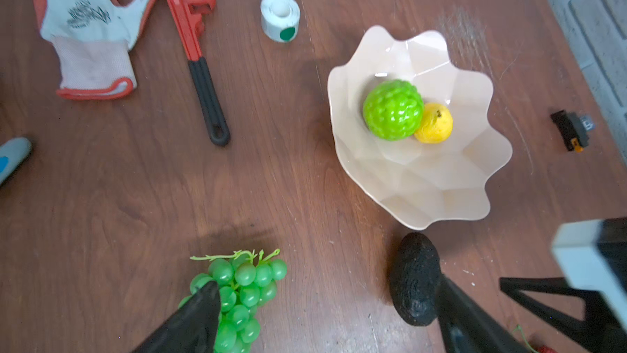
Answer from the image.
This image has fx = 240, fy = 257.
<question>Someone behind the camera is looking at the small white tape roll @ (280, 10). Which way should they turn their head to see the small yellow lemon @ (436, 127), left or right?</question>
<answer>Right</answer>
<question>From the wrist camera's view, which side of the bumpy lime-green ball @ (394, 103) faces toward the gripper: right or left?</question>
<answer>Left</answer>
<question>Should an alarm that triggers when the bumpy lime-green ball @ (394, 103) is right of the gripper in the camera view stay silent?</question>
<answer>No</answer>
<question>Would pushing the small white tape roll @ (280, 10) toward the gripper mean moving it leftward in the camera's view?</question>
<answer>No</answer>
